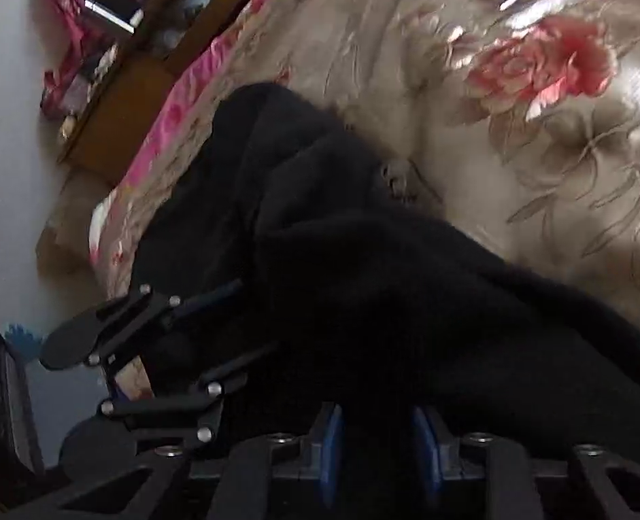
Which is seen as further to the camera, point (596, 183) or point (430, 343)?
point (596, 183)

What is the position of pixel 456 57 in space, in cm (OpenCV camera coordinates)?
(7.4, -11.5, 26.1)

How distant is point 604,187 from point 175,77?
4.352ft

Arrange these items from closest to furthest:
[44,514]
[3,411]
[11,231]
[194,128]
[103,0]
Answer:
1. [44,514]
2. [3,411]
3. [194,128]
4. [103,0]
5. [11,231]

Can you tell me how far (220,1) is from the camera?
1.23m

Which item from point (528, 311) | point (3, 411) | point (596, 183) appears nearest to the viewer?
point (528, 311)

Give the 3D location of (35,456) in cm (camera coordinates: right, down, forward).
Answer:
(-15.7, 10.2, 23.0)

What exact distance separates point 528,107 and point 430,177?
0.06 metres

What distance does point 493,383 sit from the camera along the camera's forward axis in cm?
13.1

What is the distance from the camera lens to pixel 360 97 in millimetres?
330

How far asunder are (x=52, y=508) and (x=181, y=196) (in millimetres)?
412

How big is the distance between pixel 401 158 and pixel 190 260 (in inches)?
7.77

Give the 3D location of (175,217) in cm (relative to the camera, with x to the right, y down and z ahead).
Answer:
(-13.0, -3.9, 44.2)

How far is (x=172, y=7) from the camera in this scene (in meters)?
1.25

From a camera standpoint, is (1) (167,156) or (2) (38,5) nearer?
(1) (167,156)

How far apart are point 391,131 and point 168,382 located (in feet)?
0.66

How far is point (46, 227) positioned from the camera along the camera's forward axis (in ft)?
5.38

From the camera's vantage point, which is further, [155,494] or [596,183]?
[596,183]

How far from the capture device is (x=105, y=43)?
4.476 ft

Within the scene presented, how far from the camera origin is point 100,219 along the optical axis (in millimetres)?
923

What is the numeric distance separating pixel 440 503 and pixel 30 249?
1.89m

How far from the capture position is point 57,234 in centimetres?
164.3

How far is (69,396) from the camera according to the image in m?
0.27
